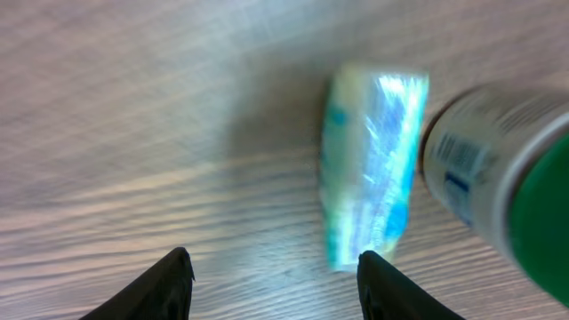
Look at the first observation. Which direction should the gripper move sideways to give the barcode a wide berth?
left
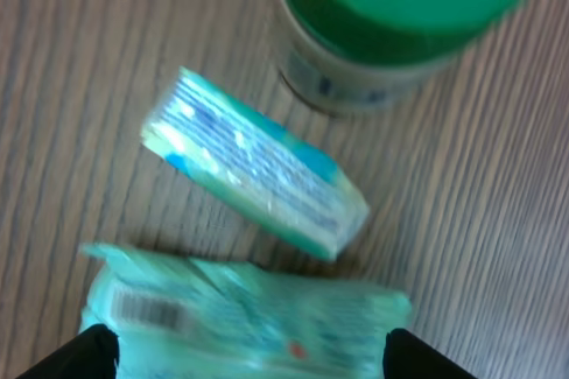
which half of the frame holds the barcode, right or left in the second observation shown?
left
